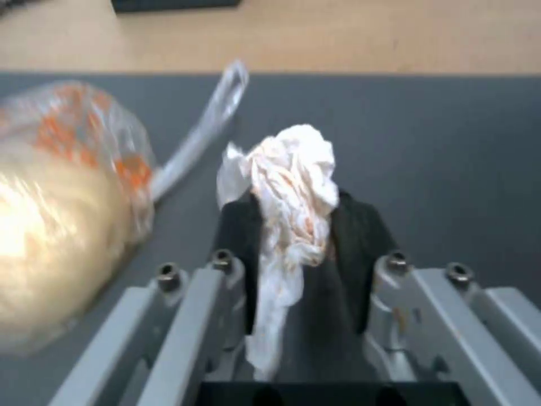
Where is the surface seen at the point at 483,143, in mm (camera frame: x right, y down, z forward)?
(131, -27, 168)

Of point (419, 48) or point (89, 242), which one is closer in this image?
point (89, 242)

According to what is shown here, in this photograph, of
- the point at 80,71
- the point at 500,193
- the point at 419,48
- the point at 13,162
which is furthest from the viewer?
the point at 80,71

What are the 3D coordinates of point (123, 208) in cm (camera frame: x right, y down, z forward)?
(-7.4, 0.2, 13.8)

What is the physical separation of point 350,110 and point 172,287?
16.5 cm

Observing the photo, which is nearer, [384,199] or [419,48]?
[384,199]

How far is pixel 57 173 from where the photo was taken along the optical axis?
0.12 metres

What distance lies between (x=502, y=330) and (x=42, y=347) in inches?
6.89

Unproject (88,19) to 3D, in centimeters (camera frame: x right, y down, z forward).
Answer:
(-26.6, -20.1, 39.8)

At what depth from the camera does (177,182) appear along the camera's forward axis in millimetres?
179

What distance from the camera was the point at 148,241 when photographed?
0.15 meters

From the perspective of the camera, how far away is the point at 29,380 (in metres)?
0.12

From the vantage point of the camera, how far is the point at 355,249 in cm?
9.3

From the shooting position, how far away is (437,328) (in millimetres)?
64

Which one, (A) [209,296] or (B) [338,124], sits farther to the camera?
(B) [338,124]

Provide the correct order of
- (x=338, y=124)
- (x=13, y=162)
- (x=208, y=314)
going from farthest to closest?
(x=338, y=124), (x=13, y=162), (x=208, y=314)

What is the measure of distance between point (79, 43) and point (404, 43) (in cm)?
38.0

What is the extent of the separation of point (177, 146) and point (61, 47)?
27.2 centimetres

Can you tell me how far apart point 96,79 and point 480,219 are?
1.089 feet

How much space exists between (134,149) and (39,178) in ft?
0.17

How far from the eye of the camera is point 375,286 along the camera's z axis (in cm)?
8.5

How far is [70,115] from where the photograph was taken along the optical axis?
13.1 centimetres

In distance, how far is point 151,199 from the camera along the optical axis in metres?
0.16
